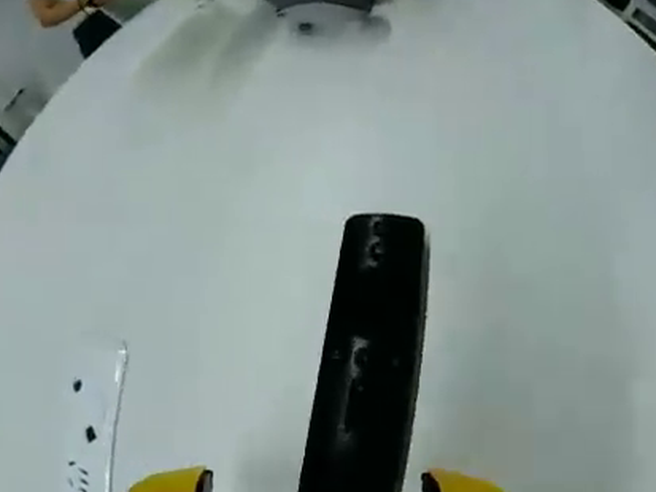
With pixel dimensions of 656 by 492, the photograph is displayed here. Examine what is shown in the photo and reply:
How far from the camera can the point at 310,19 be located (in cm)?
27.7

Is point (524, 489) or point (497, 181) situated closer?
point (524, 489)

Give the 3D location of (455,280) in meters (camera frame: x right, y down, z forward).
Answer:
(0.061, 0.015, 0.153)

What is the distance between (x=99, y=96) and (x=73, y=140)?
10.2cm

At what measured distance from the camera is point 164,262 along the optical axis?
19.3 cm

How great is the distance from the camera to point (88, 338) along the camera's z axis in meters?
0.180

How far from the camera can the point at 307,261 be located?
0.173 m

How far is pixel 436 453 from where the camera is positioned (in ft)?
0.385

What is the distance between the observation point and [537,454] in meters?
0.106

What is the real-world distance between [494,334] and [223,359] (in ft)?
0.435

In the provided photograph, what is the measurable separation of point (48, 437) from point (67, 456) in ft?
0.096

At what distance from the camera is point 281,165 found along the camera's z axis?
8.24 inches

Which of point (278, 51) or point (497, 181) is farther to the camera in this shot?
point (278, 51)

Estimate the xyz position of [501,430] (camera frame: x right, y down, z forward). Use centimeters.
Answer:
(7.7, 7.7, 11.6)

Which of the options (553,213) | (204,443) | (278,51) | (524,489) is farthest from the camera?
(278,51)

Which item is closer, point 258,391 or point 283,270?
point 258,391

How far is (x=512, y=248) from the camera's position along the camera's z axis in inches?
6.11

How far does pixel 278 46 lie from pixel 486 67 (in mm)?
199

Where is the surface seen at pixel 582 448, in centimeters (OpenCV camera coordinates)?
(12.1, 8.7, 10.1)

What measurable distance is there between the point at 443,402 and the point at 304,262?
9.7 centimetres

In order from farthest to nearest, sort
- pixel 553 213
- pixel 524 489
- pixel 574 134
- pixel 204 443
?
pixel 574 134 > pixel 553 213 > pixel 204 443 > pixel 524 489

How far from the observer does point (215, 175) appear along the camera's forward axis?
0.719 ft

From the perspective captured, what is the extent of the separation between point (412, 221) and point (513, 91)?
162 millimetres
